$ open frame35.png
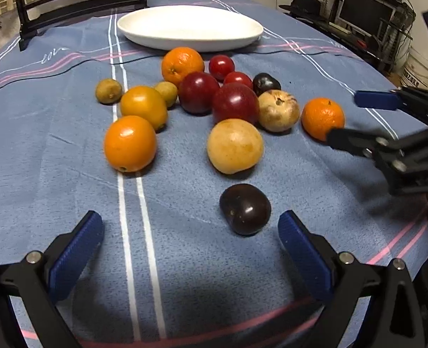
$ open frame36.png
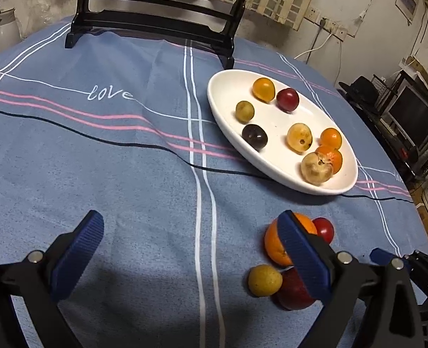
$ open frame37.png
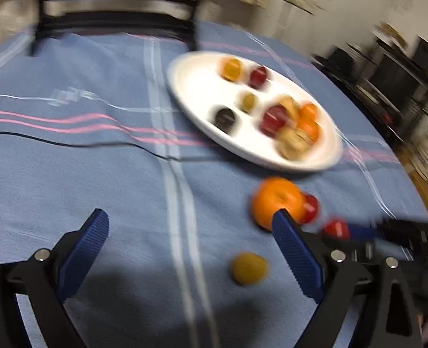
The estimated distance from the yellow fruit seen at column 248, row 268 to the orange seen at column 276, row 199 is six centimetres.
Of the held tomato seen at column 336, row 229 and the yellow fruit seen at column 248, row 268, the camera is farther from the held tomato.
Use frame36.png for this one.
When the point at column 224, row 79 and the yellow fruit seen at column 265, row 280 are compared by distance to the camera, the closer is the yellow fruit seen at column 265, row 280.
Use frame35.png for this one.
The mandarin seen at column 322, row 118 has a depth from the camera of seventeen centimetres.
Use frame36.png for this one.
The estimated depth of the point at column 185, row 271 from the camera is fifteen centimetres.
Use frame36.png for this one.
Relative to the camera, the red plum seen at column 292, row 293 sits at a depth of fourteen centimetres.
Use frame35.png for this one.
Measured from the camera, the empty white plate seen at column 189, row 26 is thirty-five centimetres away.
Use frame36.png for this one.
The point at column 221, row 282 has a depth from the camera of fifteen centimetres.
